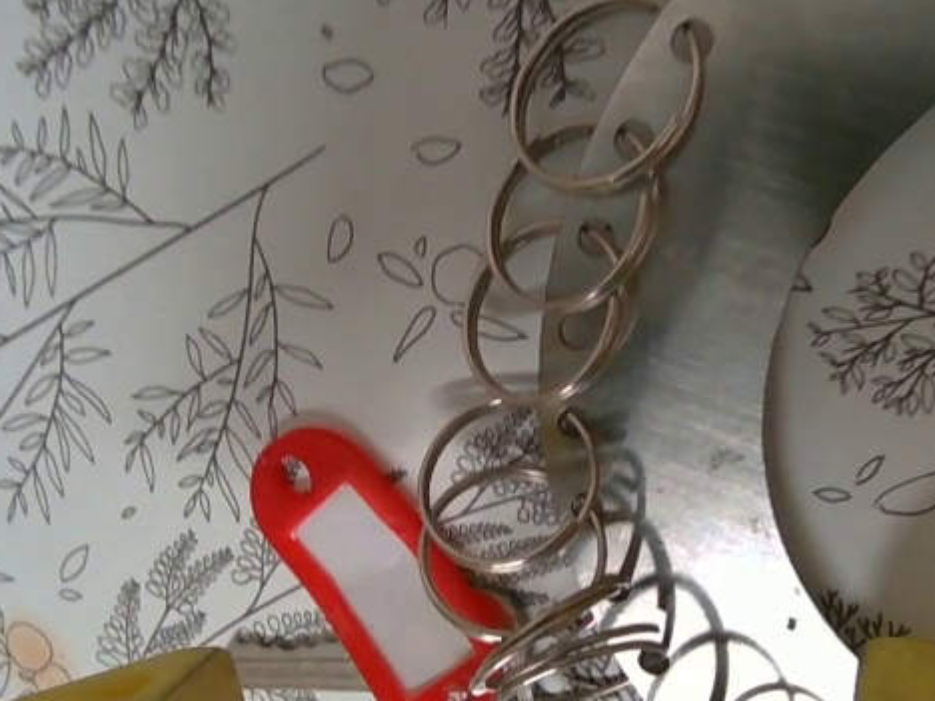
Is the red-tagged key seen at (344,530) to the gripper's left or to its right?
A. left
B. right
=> A
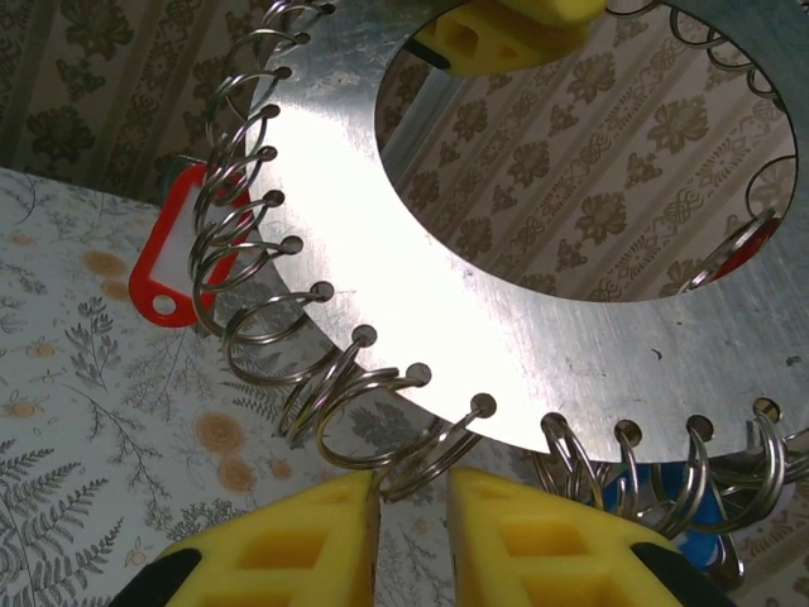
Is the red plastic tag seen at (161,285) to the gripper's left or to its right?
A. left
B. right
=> A
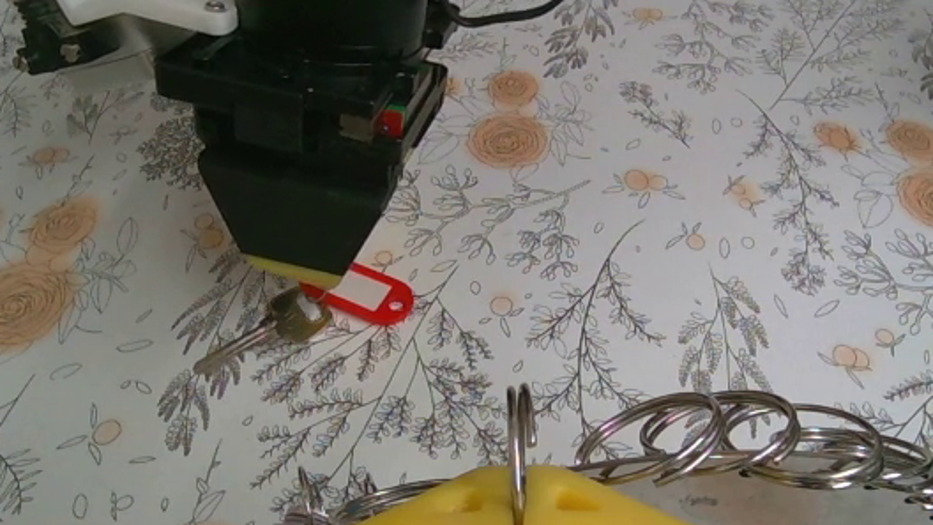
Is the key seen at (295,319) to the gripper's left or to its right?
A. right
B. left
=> B
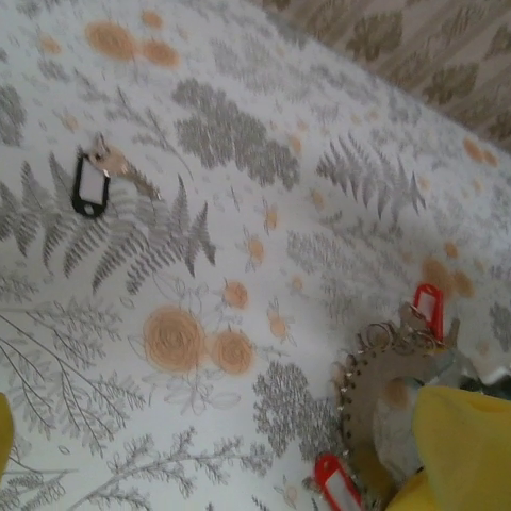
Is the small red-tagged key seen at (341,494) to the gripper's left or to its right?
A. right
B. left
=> A
